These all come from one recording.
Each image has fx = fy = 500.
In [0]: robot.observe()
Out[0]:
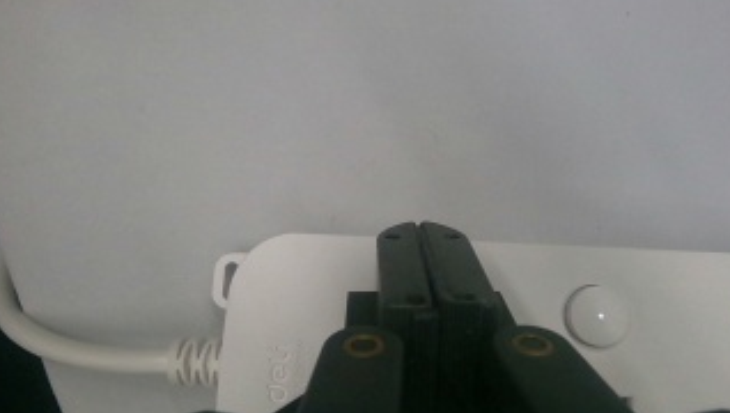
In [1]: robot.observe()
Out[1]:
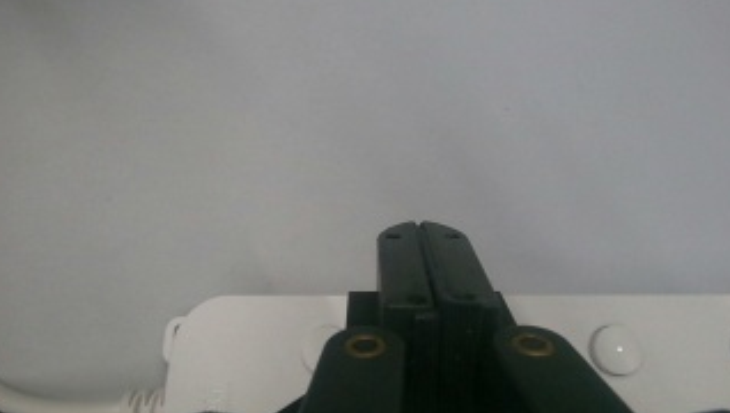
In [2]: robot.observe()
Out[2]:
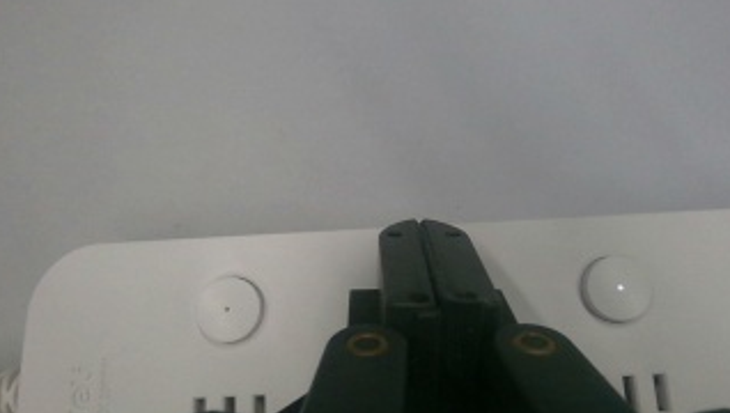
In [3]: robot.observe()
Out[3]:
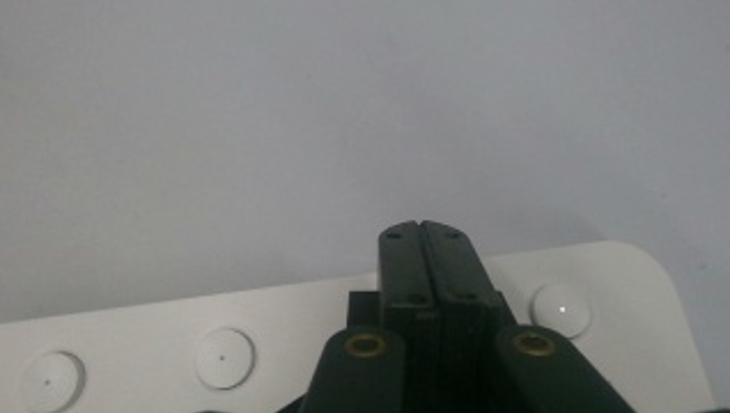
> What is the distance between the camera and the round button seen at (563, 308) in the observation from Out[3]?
Roughly 0.123 meters
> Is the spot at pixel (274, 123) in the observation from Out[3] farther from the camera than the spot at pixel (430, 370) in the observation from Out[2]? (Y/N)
Y
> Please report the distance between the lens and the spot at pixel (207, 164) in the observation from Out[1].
Roughly 0.199 meters
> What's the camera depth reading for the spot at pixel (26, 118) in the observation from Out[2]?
Roughly 0.154 meters
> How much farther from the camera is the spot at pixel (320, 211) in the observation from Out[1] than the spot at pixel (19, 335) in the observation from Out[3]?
0.068 meters
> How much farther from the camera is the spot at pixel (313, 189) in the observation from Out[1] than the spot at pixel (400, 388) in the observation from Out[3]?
0.137 meters
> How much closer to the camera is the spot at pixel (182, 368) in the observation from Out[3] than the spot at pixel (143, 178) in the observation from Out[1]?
0.076 meters
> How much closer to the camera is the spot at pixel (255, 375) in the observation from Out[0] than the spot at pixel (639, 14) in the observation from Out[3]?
0.083 meters
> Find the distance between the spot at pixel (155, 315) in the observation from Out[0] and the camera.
Roughly 0.148 meters
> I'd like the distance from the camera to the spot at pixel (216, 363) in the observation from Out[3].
Roughly 0.119 meters
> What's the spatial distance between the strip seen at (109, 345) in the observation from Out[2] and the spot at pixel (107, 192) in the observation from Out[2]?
Roughly 0.057 meters
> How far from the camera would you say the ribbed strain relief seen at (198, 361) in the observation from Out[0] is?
Roughly 0.123 meters
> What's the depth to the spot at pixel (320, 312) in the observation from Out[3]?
Roughly 0.125 meters
